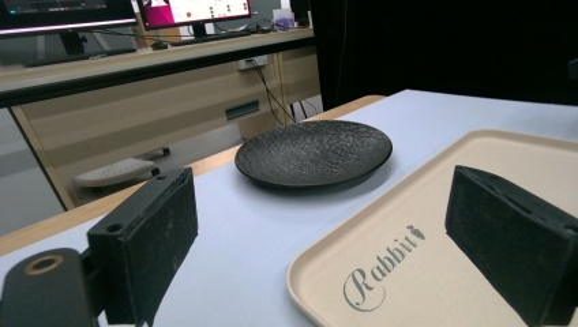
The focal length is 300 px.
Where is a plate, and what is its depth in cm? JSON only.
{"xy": [314, 150], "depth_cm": 42.9}
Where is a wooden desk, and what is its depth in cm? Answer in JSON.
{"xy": [135, 75], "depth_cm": 98.9}
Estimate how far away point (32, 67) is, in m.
1.229
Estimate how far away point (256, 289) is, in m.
0.229
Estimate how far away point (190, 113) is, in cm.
150.9
